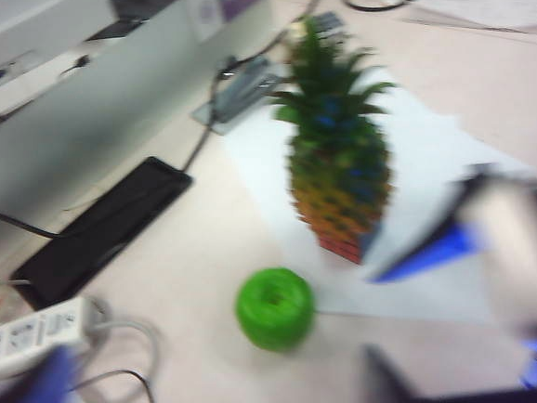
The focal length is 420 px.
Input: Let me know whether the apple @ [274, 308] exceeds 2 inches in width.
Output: Yes.
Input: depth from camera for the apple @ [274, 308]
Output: 39.7 centimeters.
